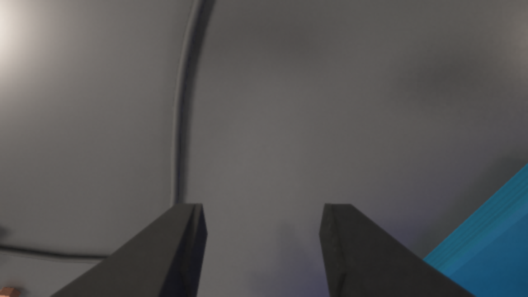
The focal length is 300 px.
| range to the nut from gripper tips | 25.7 centimetres. |
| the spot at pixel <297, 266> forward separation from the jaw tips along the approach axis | 6.7 centimetres. |
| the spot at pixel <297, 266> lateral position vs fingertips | Right: 2.6 centimetres. |
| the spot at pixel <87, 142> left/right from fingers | Left: 9.3 centimetres. |
